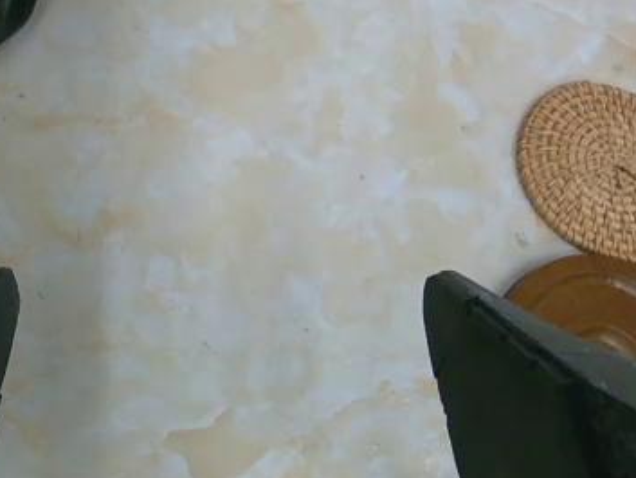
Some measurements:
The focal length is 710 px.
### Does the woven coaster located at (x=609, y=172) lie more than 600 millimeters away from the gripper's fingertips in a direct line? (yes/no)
No.

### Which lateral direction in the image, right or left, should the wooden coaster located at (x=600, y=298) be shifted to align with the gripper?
Left.

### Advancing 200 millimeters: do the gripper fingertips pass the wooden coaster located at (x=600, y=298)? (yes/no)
Yes.

